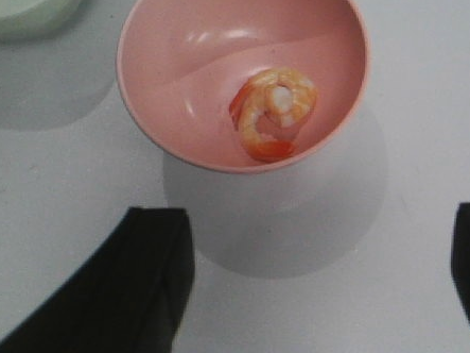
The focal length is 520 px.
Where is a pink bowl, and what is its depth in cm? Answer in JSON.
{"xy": [232, 14], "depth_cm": 33.0}
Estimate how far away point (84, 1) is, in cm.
35.8
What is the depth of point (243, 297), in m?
0.292
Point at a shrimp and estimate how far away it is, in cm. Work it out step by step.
Position in the image: (279, 94)
Endpoints: (235, 96), (295, 123)
Size in the image = √((295 − 235)² + (123 − 96)²) = 66 px
Real size ≈ 4.2 cm
Depth = focal length × real size ÷ size in the image = 520 × 4.2 ÷ 66 = 33.1 cm
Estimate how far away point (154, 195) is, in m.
0.312
